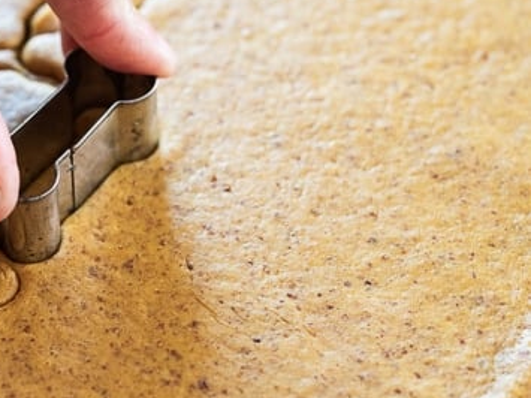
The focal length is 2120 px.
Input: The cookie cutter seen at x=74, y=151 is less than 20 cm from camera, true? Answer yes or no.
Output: no
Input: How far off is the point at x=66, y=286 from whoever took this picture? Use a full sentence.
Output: The point at x=66, y=286 appears at a camera distance of 49.8 cm.
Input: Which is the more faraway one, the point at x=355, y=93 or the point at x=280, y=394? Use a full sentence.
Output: Of the point at x=355, y=93 and the point at x=280, y=394, the camera is farther from the point at x=355, y=93.
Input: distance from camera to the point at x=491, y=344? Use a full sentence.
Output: The distance between the camera and the point at x=491, y=344 comes out to 48.6 cm.
